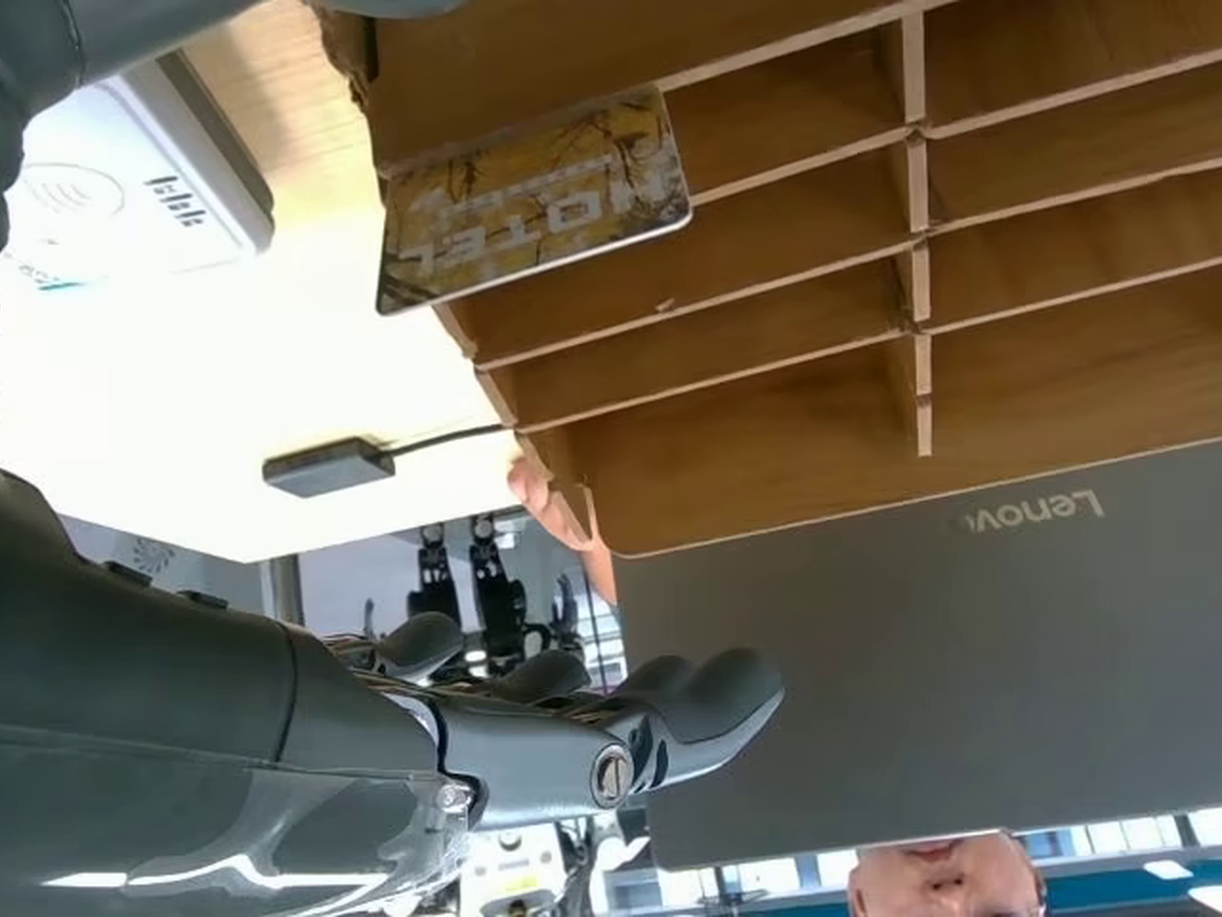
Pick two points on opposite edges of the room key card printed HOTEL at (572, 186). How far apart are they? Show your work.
Real size ~ 5.6 cm
Endpoints: (384, 246), (678, 154)
Size in the image = sqrt((678 - 384)**2 + (246 - 154)**2) = 308 px
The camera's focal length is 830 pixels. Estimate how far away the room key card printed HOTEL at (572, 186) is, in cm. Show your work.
Depth = focal length * real size / size in the image = 830 * 5.6 / 308 = 15.1 cm
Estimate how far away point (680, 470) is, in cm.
26.3
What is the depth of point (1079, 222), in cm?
19.6
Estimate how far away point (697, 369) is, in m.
0.22
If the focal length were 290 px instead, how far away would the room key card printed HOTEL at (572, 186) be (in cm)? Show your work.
Depth = focal length * real size / size in the image = 290 * 5.6 / 308 = 5.3 cm
